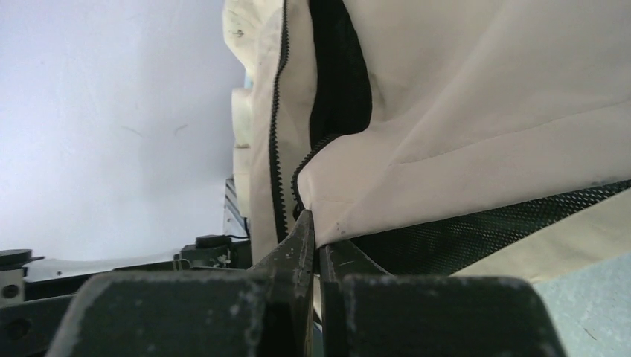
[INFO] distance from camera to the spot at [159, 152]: 71.4 cm.
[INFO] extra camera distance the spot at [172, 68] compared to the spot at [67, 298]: 53.6 cm.
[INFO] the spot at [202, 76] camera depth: 71.1 cm.
